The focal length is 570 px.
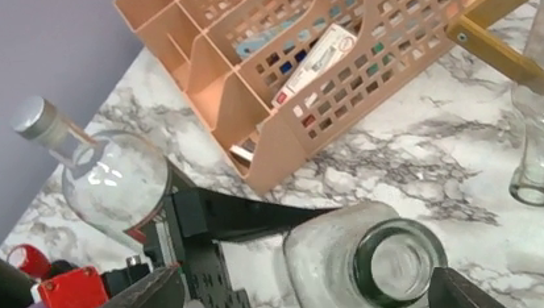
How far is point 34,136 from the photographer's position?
448 millimetres

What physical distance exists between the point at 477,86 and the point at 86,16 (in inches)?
20.62

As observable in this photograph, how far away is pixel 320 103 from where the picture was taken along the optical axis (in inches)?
22.46

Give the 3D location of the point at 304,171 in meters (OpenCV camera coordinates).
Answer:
(0.036, 0.019, 0.607)

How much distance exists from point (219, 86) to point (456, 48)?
0.273m

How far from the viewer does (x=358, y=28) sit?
650 mm

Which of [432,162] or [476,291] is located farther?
[432,162]

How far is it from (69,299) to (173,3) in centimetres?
55.7

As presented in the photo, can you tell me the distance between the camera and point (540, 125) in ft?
1.174

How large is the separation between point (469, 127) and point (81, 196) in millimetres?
365

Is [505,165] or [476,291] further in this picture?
[505,165]

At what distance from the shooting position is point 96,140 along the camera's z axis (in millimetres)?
506

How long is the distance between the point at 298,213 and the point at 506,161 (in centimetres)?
29.9

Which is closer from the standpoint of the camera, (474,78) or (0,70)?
(474,78)

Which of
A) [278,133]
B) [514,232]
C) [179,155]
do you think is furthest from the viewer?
[179,155]

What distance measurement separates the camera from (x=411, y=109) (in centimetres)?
59.4

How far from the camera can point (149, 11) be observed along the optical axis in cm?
77.2

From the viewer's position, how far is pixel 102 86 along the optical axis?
0.852 metres

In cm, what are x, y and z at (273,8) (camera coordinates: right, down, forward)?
(0.4, -16.6, 67.7)

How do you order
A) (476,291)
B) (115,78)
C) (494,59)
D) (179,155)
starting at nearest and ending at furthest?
(476,291) → (494,59) → (179,155) → (115,78)

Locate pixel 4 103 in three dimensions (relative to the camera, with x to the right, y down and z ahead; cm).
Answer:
(-33.0, -6.1, 75.2)

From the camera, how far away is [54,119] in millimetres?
453

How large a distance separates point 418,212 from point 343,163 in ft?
0.332
